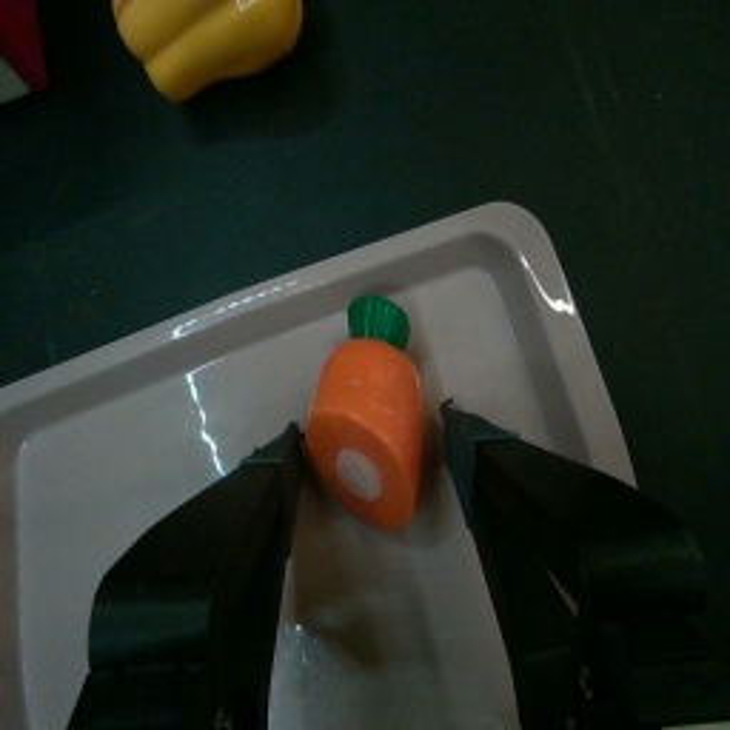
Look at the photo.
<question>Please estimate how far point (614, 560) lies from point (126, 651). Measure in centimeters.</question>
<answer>It comes to 7.8 cm.</answer>
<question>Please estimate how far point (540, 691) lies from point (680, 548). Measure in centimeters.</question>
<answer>It comes to 4.3 cm.</answer>
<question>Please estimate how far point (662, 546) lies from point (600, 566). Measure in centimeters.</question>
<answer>It comes to 1.1 cm.</answer>
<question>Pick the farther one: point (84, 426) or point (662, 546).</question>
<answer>Point (84, 426) is further.</answer>
